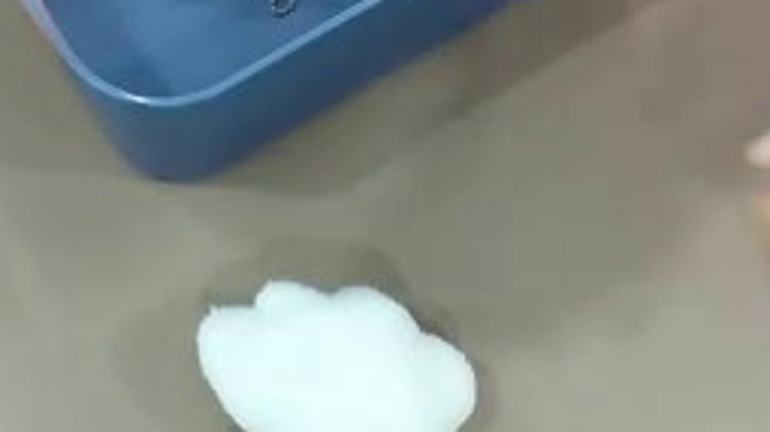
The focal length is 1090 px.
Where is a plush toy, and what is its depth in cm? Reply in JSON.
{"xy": [351, 403], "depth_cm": 38.0}
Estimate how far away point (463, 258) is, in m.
0.447
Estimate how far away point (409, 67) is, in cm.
46.7
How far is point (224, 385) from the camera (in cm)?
38.3
